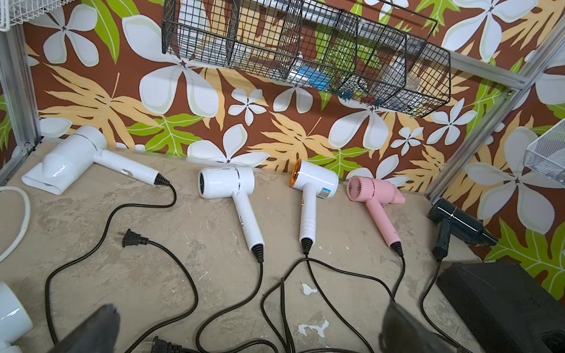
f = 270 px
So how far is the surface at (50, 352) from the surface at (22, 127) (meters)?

0.717 meters

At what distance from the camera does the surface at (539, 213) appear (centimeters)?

75.3 centimeters

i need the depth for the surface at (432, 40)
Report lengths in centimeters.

68.0 centimeters

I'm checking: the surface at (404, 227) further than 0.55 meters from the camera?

yes

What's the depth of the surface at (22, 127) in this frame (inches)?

21.1 inches

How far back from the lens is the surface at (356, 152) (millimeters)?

849 millimeters

